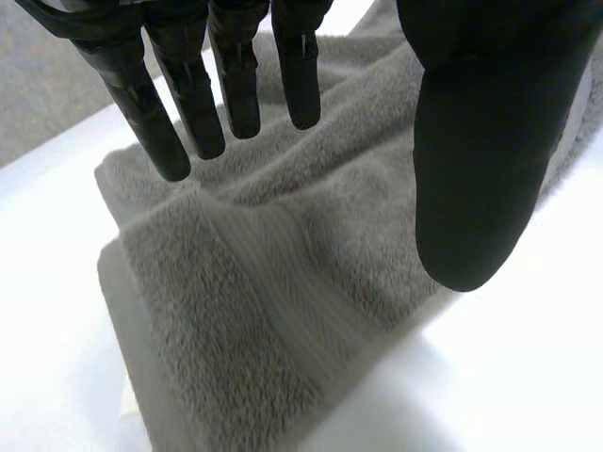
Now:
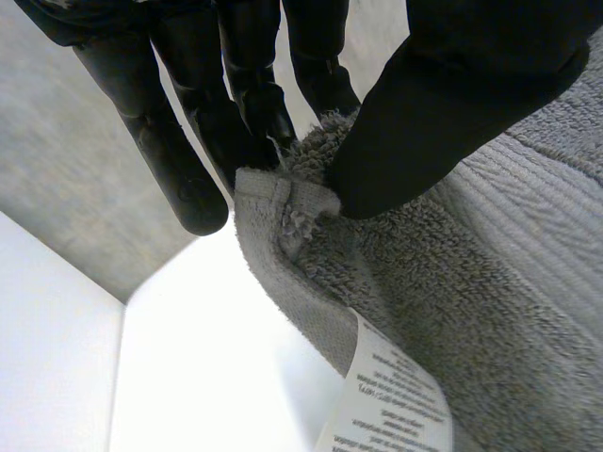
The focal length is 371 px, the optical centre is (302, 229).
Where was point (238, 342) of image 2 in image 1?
[39, 245]
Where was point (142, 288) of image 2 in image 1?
out of view
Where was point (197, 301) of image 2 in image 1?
[8, 211]
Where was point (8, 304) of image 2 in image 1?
out of view
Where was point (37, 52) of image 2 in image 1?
out of view
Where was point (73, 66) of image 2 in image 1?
out of view
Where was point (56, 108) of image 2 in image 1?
out of view
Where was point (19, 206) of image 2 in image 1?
out of view
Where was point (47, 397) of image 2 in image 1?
out of view
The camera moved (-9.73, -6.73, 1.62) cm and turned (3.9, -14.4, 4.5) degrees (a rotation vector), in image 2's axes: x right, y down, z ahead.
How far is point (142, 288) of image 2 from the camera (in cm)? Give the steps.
Match in image 1: out of view, so can't triangulate
Depth by eye ≈ 66.2 cm
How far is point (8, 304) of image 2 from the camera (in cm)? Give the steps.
Match in image 1: out of view, so can't triangulate
Depth by eye ≈ 44.2 cm
